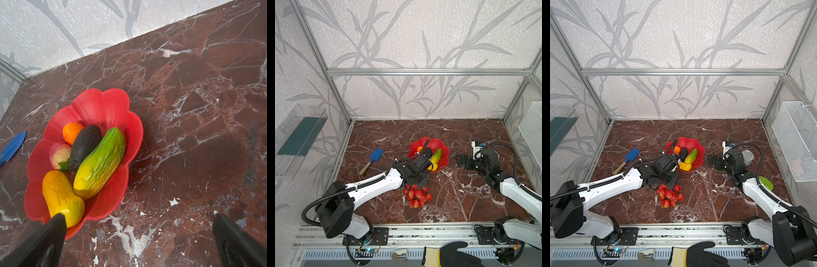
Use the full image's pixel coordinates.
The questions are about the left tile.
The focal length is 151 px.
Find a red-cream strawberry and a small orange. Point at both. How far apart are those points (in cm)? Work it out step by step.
Red-cream strawberry: at (59, 154), depth ≈ 28.5 cm
Small orange: at (71, 132), depth ≈ 30.6 cm
Difference across the image ≈ 4.2 cm
Depth difference = 30.6 − 28.5 = 2.1 cm
Straight-line distance = √(difference across the image² + depth difference²) = √(4.2² + 2.1²) = 4.7 cm
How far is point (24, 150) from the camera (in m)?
0.44
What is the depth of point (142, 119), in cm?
29.6
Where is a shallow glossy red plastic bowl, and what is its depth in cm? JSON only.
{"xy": [100, 101], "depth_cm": 31.5}
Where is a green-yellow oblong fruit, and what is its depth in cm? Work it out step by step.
Location: (100, 162)
Opposite edges: (88, 154), (112, 173)
Apparent size = √((112 − 88)² + (173 − 154)²) = 31 px
Actual size ≈ 5.0 cm
Depth = focal length × actual size ÷ apparent size = 151 × 5.0 ÷ 31 = 24.4 cm
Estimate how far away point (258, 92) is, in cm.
22.5
